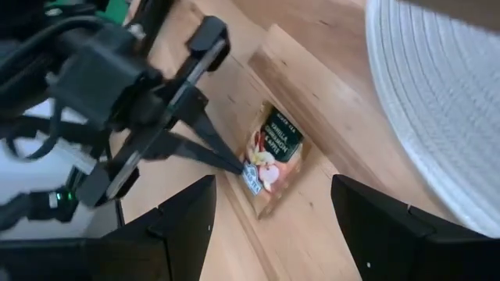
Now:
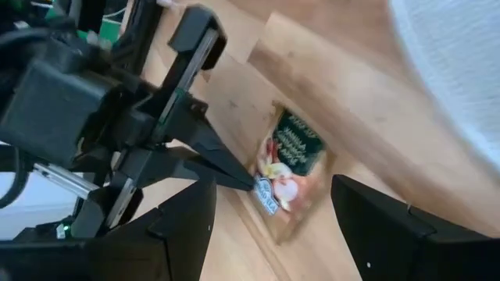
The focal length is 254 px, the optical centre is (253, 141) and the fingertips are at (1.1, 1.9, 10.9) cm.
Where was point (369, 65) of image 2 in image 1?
[345, 83]
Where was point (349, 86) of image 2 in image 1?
[328, 97]
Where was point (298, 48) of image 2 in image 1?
[291, 59]
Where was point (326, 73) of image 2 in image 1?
[311, 84]
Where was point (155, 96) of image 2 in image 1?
[167, 86]
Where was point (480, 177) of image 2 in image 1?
[411, 178]
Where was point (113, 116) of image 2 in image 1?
[133, 96]
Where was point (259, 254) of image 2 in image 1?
[241, 227]
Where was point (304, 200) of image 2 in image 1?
[283, 183]
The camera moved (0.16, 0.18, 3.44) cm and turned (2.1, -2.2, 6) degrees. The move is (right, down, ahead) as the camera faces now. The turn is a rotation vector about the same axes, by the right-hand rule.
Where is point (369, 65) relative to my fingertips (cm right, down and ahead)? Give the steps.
Same point in image 1: (345, 83)
Lens distortion: small
With the camera's turn undone = (345, 83) rotated by (-2.1, 2.2, -6) degrees = (349, 82)
Shift in x = 349 − 369 = -20 px
Pixels from centre = 349 − 253 = 96 px
Depth = (focal length × move right − pixels from centre × move ahead) / shift = (254 × 0.16 − 96 × 3.44) / (-20) = (40.64 − 330.24) / (-20) = -289.6 / (-20) = 14.5 cm
Right of the camera = (x − centre x) × depth / focal length = (369 − 253) × 14.5 / 254 = 6.6 cm
Down from the camera = (y − centre y) × depth / focal length = (65 − 141) × 14.5 / 254 = -4.3 cm
From the fingertips = (right, down, depth) − fingertips = (6.6, -4.3, 14.5) − (1.1, 1.9, 10.9) = (5.5, -6.2, 3.6) cm
Would closing now pinch that exact spot? no
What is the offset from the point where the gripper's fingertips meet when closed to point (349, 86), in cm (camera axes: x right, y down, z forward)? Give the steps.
Same point in image 1: (328, 97)
Lens distortion: small
With the camera's turn undone = (328, 97) rotated by (-2.1, 2.2, -6) degrees = (334, 98)
Shift in x = 334 − 349 = -15 px
Pixels from centre = 334 − 253 = 81 px
Depth = (focal length × move right − pixels from centre × move ahead) / shift = (254 × 0.16 − 81 × 3.44) / (-15) = (40.64 − 278.64) / (-15) = -238 / (-15) = 15.9 cm
Right of the camera = (x − centre x) × depth / focal length = (349 − 253) × 15.9 / 254 = 6.0 cm
Down from the camera = (y − centre y) × depth / focal length = (86 − 141) × 15.9 / 254 = -3.4 cm
From the fingertips = (right, down, depth) − fingertips = (6.0, -3.4, 15.9) − (1.1, 1.9, 10.9) = (4.9, -5.3, 5.0) cm
Would closing now pinch that exact spot? no
